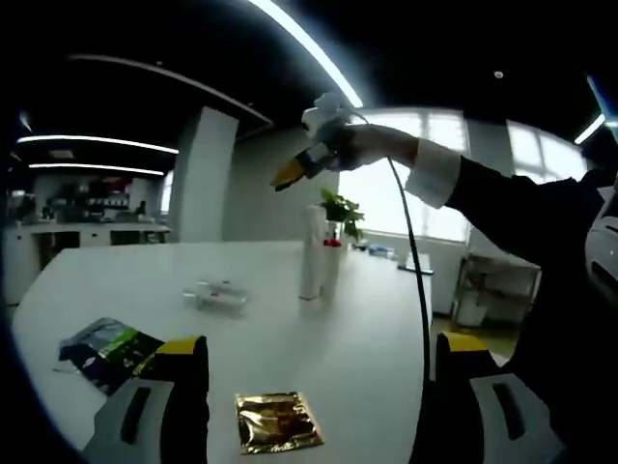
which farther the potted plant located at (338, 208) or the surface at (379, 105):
The surface at (379, 105)
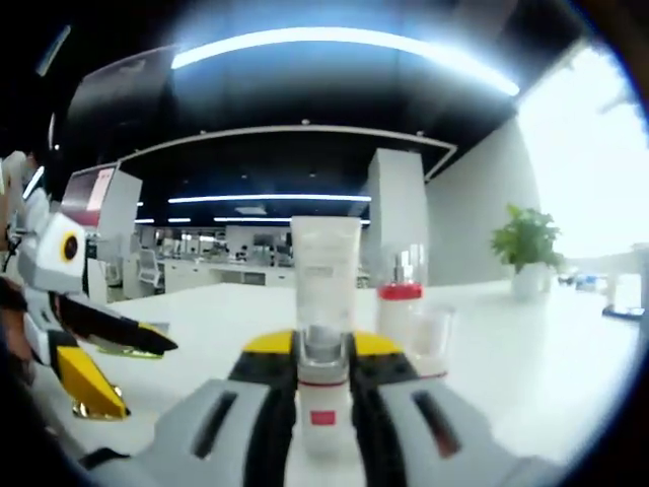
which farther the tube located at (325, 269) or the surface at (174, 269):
The surface at (174, 269)
